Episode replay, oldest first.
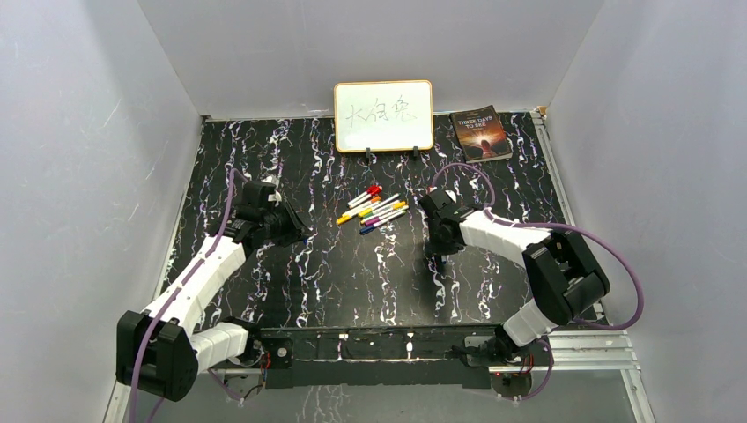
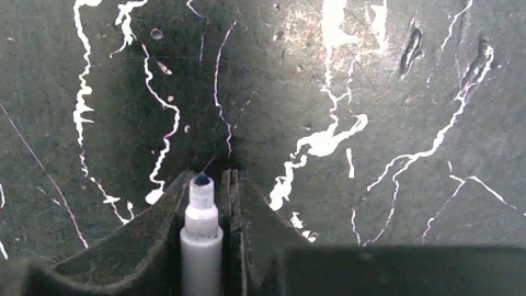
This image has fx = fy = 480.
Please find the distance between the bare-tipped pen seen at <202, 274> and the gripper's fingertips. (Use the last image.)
4.4 cm
